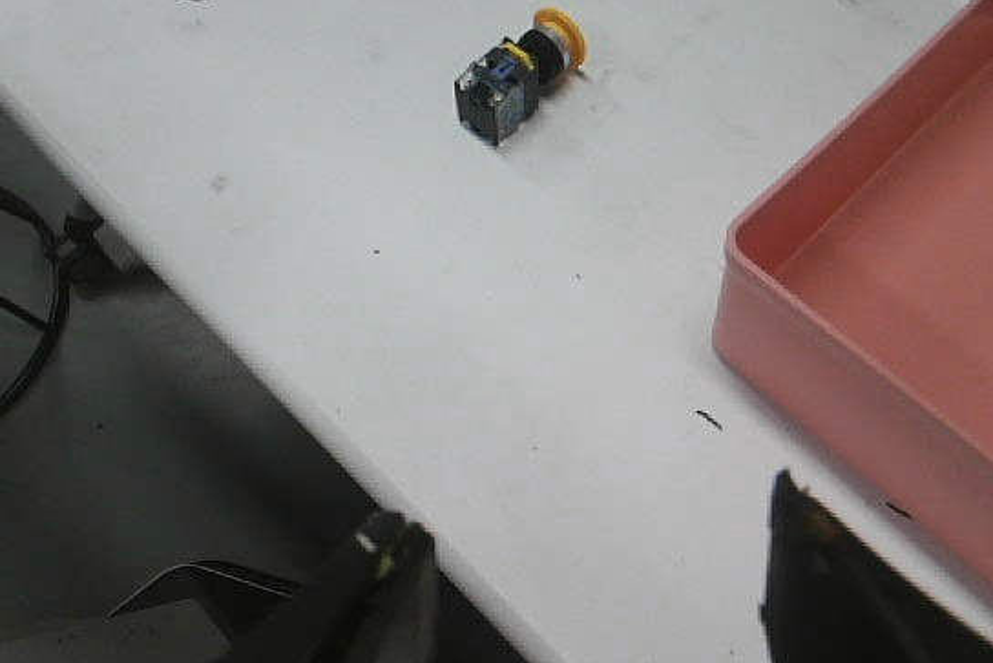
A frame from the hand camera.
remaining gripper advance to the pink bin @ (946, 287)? Something like 35.4 cm.
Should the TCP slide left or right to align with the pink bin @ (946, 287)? I'd say right.
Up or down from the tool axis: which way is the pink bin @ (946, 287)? You'd move down.
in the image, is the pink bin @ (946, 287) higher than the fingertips Yes.
